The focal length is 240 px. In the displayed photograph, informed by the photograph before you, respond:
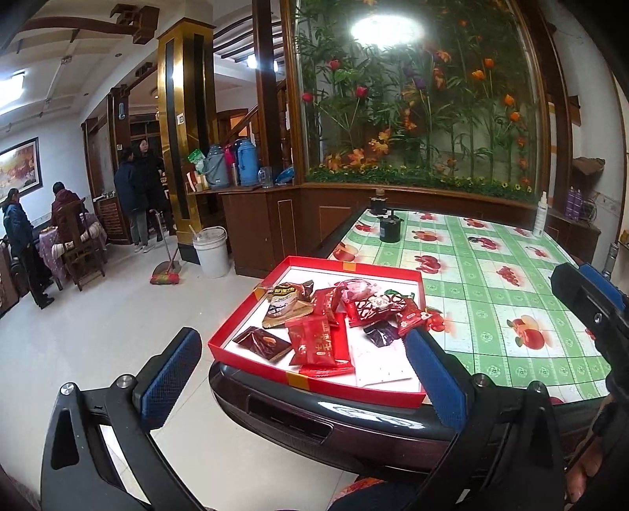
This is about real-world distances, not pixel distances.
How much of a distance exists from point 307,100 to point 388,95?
1.850 feet

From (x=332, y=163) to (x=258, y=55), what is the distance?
40.75 inches

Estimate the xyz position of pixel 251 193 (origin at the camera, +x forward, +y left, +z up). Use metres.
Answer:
(1.664, 0.360, 0.459)

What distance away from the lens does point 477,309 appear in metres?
0.336

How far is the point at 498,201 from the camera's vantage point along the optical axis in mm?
1129

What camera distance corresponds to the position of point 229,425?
32.21 inches

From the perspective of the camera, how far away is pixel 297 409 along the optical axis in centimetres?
22.5

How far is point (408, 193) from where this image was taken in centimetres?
137.4

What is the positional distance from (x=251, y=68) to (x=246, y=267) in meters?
4.275

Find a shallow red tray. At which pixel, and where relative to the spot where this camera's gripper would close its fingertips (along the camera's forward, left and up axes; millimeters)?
[252,302], offset (237, 78, -34)

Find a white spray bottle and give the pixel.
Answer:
(540, 215)

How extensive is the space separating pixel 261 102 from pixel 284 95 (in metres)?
0.229

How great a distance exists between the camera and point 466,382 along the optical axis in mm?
61

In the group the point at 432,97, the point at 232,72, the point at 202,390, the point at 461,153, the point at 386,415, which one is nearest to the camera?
the point at 386,415

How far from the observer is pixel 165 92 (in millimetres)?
1649

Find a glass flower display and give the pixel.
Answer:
[416,102]

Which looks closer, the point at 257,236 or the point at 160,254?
the point at 257,236

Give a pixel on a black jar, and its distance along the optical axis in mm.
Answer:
(388, 230), 605 mm

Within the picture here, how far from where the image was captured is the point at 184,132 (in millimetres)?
1750

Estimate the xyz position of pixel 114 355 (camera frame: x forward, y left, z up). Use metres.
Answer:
(1.142, 1.237, -0.644)

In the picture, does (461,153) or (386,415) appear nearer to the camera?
(386,415)
